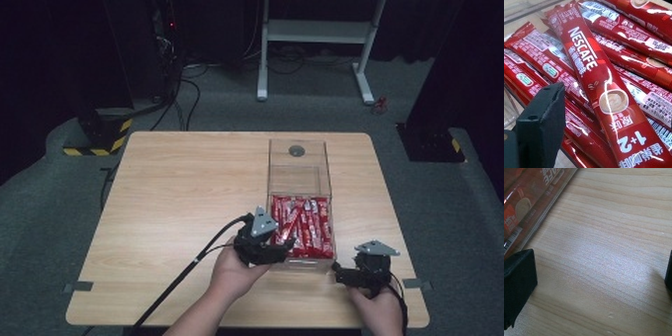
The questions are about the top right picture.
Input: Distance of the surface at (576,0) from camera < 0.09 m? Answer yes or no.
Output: no
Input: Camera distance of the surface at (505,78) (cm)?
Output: Somewhere near 14.4 cm.
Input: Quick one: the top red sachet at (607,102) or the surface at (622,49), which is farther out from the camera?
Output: The more distant is the surface at (622,49).
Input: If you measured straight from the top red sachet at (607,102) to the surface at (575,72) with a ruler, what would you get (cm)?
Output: They're about 3.2 cm apart.
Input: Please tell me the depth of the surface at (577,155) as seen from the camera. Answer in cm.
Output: 11.8 cm, roughly.
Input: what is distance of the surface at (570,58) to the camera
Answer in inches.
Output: Around 5.4 in.
